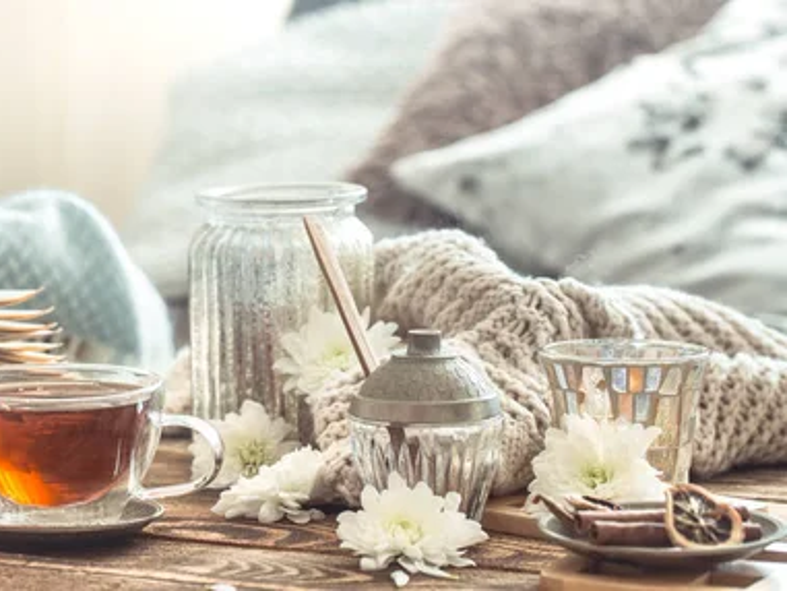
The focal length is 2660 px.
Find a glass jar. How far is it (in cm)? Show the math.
Location: (265, 288)
Edge pixels: (209, 418), (308, 184)
Size in the image = sqrt((308 - 209)^2 + (418 - 184)^2) = 254 px
Real size: about 13.2 cm
Depth = focal length * real size / size in the image = 2660 * 13.2 / 254 = 138.2 cm
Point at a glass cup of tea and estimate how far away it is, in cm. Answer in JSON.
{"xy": [60, 441], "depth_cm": 119.1}
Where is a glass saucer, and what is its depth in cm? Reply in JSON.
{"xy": [46, 534], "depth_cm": 119.6}
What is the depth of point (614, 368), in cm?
122.0
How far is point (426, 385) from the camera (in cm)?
117.8
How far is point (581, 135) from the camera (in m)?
1.837
